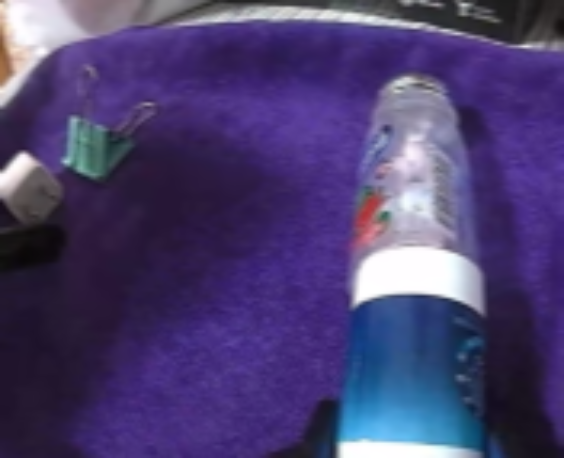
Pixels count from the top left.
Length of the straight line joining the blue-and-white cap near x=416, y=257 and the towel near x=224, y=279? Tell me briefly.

approx 0.076 m

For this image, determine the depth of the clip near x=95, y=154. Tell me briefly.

About 0.209 m.

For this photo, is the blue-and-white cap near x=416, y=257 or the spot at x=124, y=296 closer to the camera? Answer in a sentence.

The blue-and-white cap near x=416, y=257 is the nearer one.

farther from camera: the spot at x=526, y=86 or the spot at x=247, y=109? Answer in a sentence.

That would be the spot at x=247, y=109.

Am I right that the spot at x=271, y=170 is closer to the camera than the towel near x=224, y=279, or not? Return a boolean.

false

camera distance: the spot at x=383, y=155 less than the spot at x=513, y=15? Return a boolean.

true

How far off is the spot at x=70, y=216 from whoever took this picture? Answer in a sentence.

It's 0.206 m away.

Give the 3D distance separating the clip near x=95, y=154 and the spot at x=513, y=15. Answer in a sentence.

They're about 0.222 m apart.

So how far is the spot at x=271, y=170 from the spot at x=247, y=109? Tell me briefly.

Best guess: 0.045 m.

